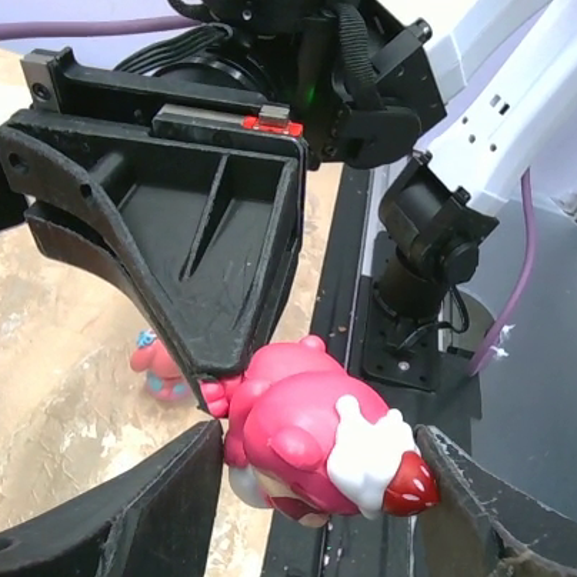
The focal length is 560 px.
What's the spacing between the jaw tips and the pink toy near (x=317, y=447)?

roughly 1.3 inches

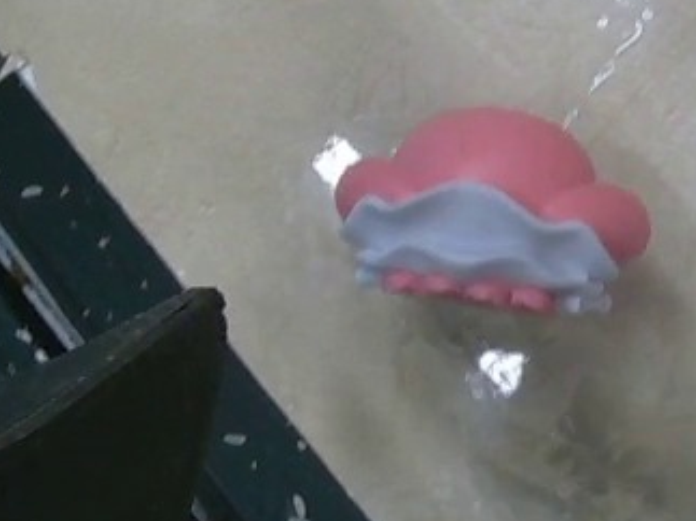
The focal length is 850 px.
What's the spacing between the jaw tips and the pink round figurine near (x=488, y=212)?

roughly 0.8 inches

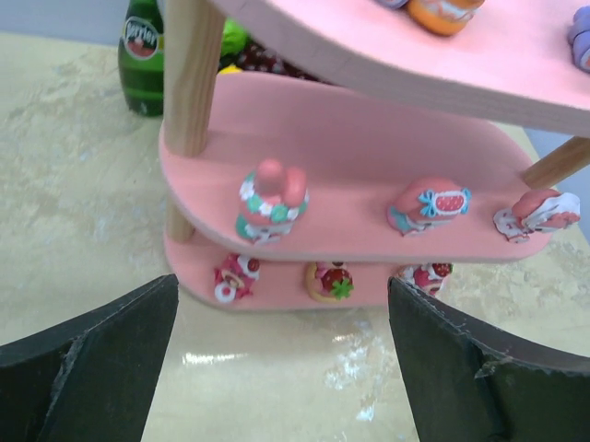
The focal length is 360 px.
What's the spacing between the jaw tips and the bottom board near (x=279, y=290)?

roughly 10.7 inches

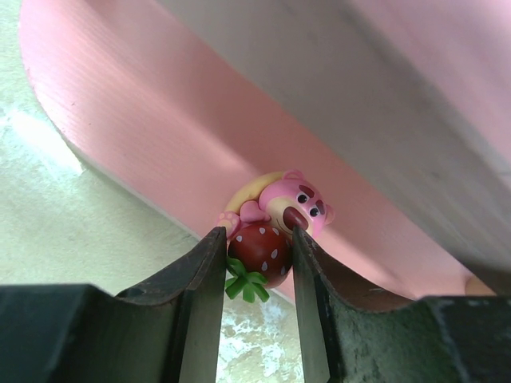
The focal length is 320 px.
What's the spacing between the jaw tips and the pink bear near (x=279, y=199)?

roughly 0.8 inches

